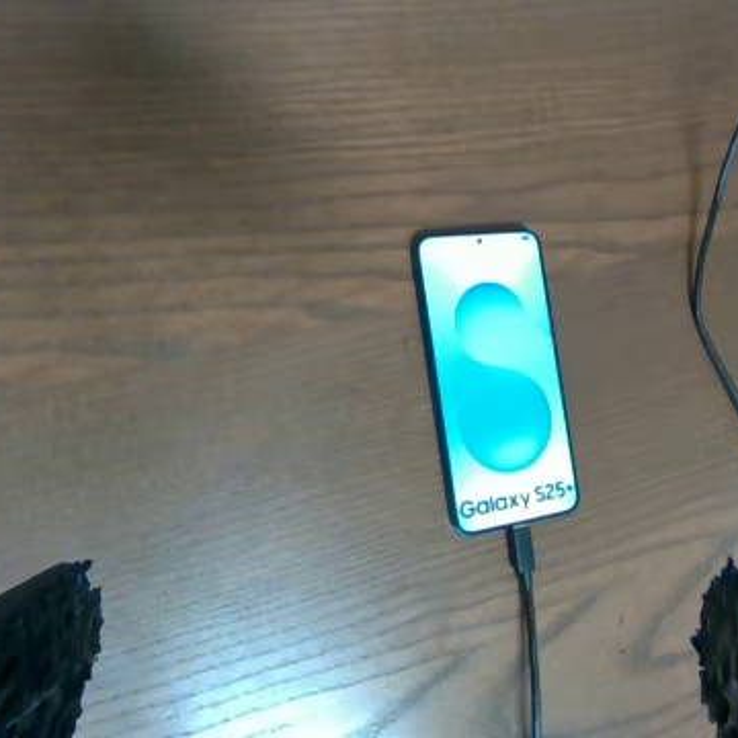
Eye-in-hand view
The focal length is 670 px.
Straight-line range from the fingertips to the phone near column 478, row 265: 28.2 centimetres.
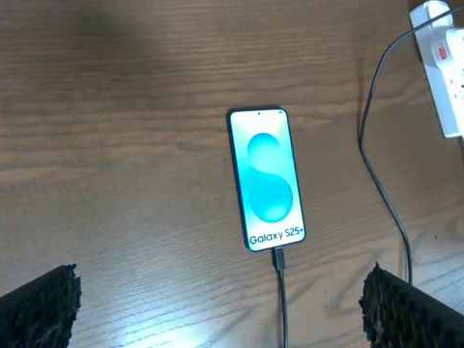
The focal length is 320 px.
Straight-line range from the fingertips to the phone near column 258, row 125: 28.2 centimetres.
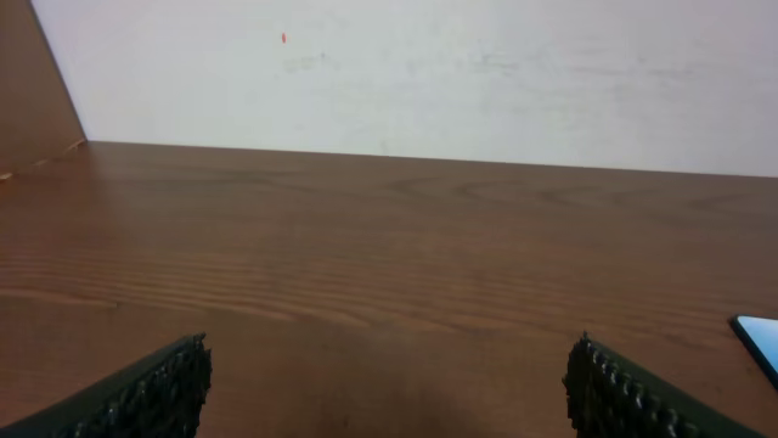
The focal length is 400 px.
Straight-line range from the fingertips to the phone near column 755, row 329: 37.5 centimetres.
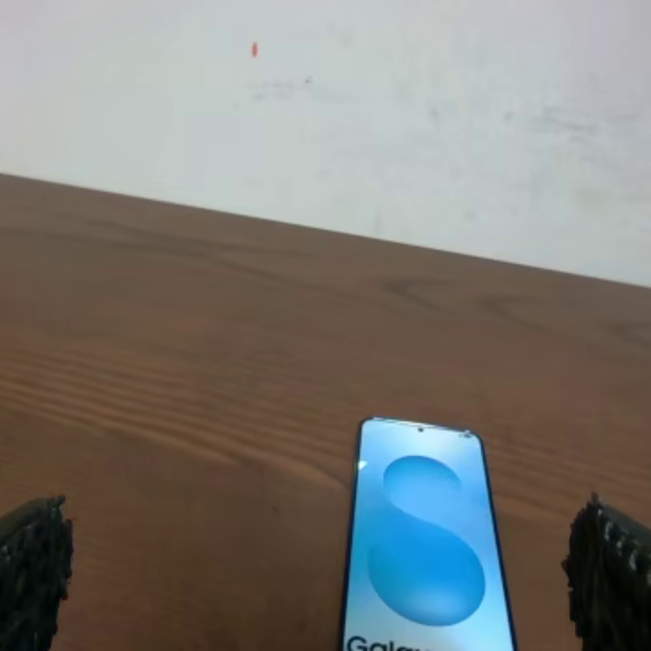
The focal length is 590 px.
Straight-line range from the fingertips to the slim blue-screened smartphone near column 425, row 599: 19.2 centimetres.
